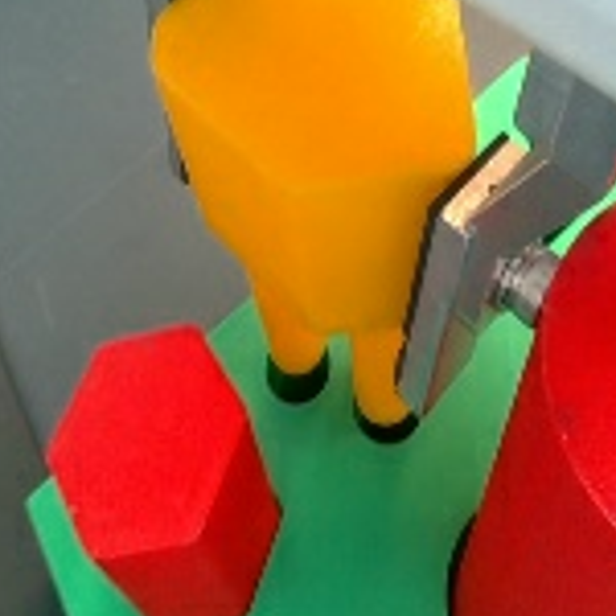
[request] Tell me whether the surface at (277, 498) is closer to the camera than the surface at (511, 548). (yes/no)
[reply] no
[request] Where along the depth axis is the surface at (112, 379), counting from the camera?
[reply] 6.5 inches
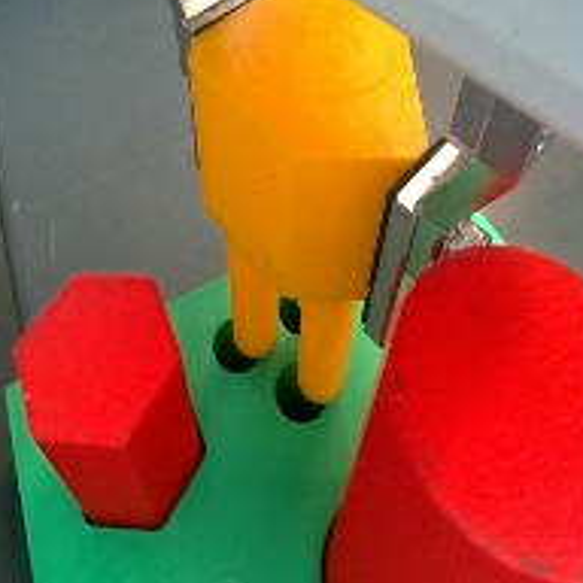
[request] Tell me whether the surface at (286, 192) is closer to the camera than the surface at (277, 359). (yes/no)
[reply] yes
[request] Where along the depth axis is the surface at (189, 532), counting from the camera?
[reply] 6.5 inches
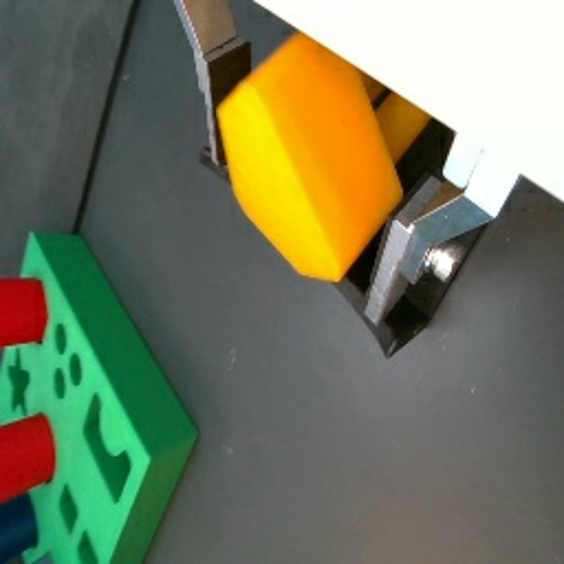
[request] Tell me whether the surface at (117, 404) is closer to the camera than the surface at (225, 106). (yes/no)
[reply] no
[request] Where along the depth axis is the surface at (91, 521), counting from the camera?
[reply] 11.5 inches
